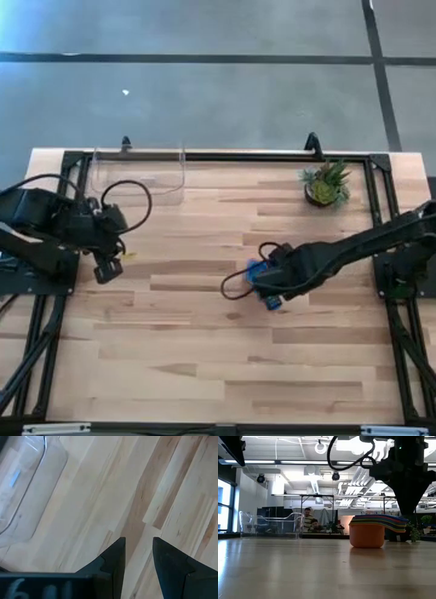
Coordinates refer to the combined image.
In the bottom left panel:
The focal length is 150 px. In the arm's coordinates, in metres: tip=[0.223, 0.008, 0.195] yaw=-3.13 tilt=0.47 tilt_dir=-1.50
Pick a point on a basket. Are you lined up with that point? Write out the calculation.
Basket: pixel (22, 495)
Spot straight below the gripper: (135, 539)
Error right in the image ≈ -0.254 m
Error up in the image ≈ 0.099 m
Image right, in the arm's axes = (cos(yaw), sin(yaw)) = (cos(-3.13), sin(-3.13)) = (-1.000, -0.012)
Image up, in the arm's axes = (-sin(yaw), cos(yaw)) = (0.012, -1.000)
Move = error right * image right + error up * image up = -0.254 * (-1.000, -0.012) + 0.099 * (0.012, -1.000) = (0.255, -0.096) m
New position = tip + move = (0.223, 0.008) + (0.255, -0.096) = (0.478, -0.088) m
Distance to move = sqrt(0.255^2 + (-0.096)^2) = 0.272 m
Lined up (within 0.02 m)? 0.272 >= 0.02, so no
